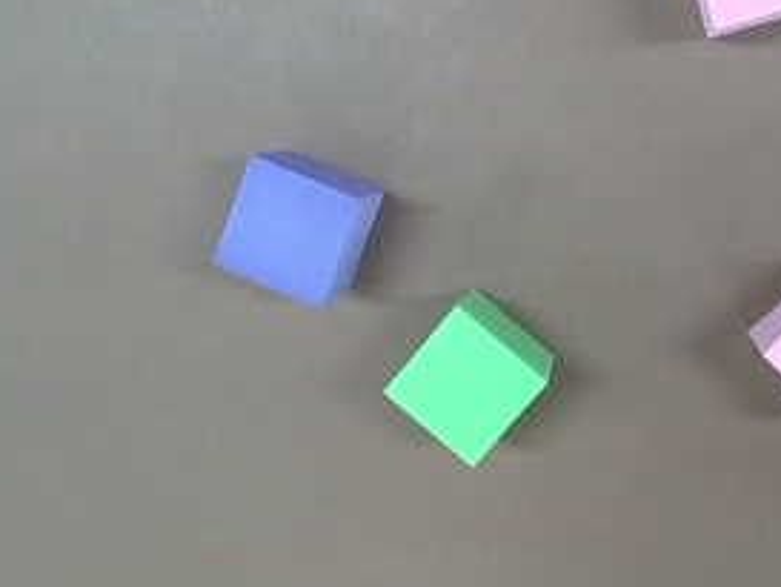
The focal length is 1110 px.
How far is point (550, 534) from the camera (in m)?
0.632
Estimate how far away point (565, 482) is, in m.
0.626
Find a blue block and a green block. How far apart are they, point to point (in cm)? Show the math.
Blue block: pixel (301, 219), depth: about 55.0 cm
Green block: pixel (473, 376), depth: about 55.6 cm
Difference across the image: about 11.5 cm
Depth difference = 55.6 - 55.0 = 0.6 cm
Distance = sqrt(difference across the image^2 + depth difference^2) = sqrt(11.5^2 + 0.6^2) = 11.5 cm
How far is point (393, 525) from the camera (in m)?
0.639
